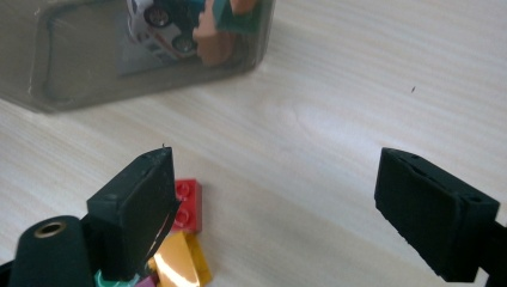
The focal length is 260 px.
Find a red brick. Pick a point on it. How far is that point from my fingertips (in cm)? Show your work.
Where the fingertips would meet: pixel (273, 158), depth ≈ 11.2 cm
Red brick: pixel (187, 203), depth ≈ 16.0 cm
Ahead = object depth - fingertip depth = 16.0 - 11.2 = 4.8 cm
Right of the fingertips ≈ -4.9 cm
Down from the fingertips ≈ 3.1 cm
Total distance = √(ahead² + right² + down²) = √(4.8² + (-4.9)² + 3.1²) = 7.5 cm
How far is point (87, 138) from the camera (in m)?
0.20
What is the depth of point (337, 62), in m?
0.22
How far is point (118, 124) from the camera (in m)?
0.20
